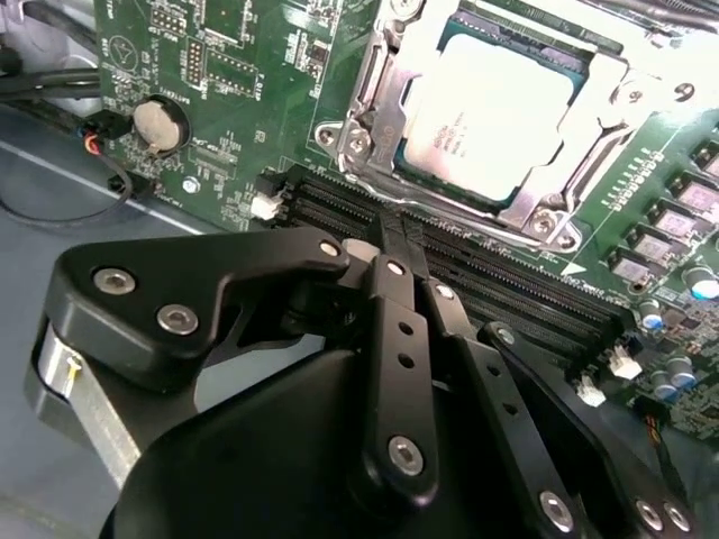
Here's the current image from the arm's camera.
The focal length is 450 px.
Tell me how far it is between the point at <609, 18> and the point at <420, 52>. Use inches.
The straight-line distance between the point at <609, 18> and the point at <420, 52> is 2.0 in.

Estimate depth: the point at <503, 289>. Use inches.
The point at <503, 289> appears at a camera distance of 7.0 in.

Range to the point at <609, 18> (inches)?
The estimated depth of the point at <609, 18> from the camera is 4.6 in.

